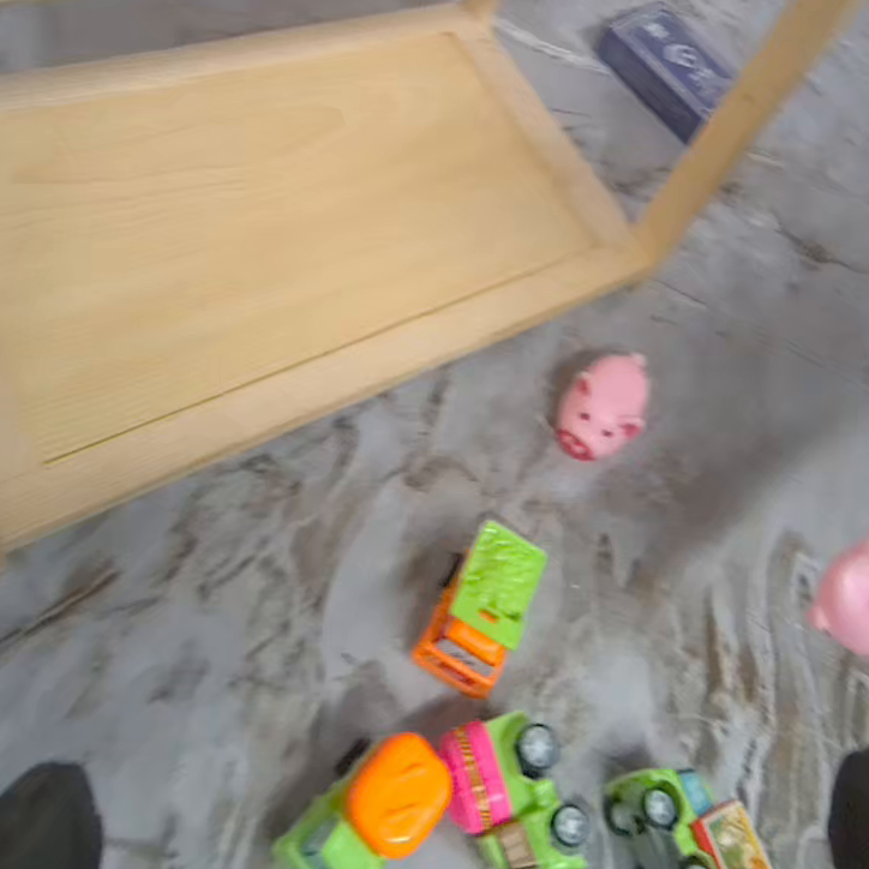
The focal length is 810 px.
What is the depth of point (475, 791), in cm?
25.2
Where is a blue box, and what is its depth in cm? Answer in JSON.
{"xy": [647, 46], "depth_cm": 48.2}
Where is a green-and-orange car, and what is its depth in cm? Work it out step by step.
Position in the image: (471, 635)
Opposite edges: (445, 587), (523, 632)
Apparent span = sqrt((523 - 445)^2 + (632 - 587)^2) = 90 px
Physical span: about 3.0 cm
Distance = focal length * physical span / apparent span = 810 * 3.0 / 90 = 27.0 cm
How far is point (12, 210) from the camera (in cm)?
30.6
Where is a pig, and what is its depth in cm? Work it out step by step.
Position in the image: (599, 415)
Opposite edges: (558, 407), (646, 407)
Apparent span = 646 - 558 = 88 px
Physical span: about 3.7 cm
Distance = focal length * physical span / apparent span = 810 * 3.7 / 88 = 34.1 cm
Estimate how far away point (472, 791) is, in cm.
25.2
